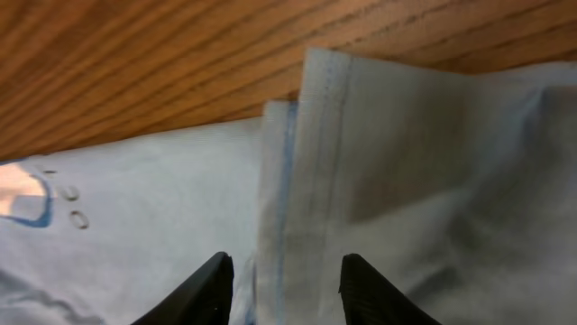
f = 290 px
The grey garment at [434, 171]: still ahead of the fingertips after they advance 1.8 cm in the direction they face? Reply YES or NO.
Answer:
YES
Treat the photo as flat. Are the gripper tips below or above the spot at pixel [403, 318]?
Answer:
Above
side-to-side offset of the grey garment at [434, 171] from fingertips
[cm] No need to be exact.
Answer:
Right by 6 cm
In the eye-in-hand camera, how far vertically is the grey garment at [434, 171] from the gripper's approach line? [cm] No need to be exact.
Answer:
Up by 2 cm
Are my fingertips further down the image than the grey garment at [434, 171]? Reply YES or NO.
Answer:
YES
